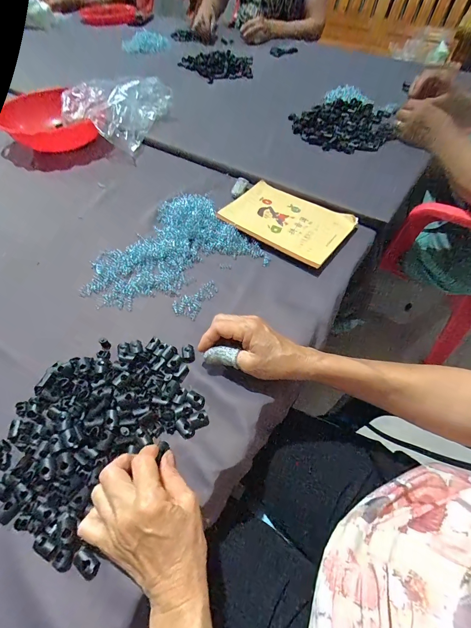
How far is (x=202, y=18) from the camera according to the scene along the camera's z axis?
1226mm

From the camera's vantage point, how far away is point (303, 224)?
528 mm

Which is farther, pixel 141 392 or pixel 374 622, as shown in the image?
pixel 141 392

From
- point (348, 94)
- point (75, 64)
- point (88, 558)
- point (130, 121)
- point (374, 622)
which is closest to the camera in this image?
point (374, 622)

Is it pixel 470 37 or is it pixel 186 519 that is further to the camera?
pixel 470 37

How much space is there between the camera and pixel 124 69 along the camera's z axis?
125.1cm

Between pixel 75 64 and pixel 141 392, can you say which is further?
pixel 75 64

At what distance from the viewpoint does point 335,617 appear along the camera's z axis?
26.0cm

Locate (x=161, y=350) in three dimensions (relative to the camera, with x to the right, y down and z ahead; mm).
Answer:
(-94, 46, 383)

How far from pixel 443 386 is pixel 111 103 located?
0.832 metres

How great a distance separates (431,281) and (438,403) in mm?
485

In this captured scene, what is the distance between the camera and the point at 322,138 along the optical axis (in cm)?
68.0

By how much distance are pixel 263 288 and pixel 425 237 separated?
45.9cm

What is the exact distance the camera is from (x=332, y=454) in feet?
1.352

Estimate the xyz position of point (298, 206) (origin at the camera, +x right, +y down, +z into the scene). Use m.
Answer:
(0.117, -0.200, 0.559)

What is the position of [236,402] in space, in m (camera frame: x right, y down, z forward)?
(0.001, 0.104, 0.353)

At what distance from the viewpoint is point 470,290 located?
27.30 inches

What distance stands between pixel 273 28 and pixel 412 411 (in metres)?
1.812

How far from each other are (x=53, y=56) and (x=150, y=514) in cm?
194.3

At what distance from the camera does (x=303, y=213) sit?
1.793 feet

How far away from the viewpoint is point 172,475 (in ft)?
0.949

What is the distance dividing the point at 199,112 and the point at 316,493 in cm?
121.8

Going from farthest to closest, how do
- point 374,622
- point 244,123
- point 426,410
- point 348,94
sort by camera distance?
point 244,123 → point 348,94 → point 426,410 → point 374,622
